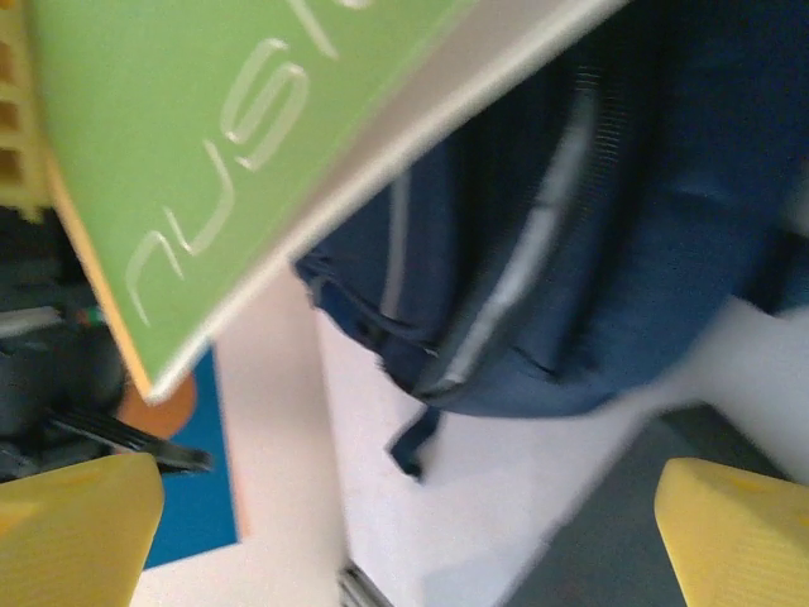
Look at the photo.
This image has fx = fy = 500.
Operator: would 49 millimetres of forward travel leave the gripper short of the navy bag at (x=558, y=249)
Robot: Yes.
Operator: Sighting down the gripper, is the navy bag at (x=558, y=249) within 20 millimetres of that line?
Robot: No.
Operator: What is the two-direction offset between the gripper axis and the green cover at (x=164, y=138)? In millimetres, please.
Robot: Left: 47 millimetres / up: 58 millimetres.
Operator: How far must the jaws travel forward to reach the level of the green cover at (x=164, y=138)? In millimetres, please.
Robot: 28 millimetres.
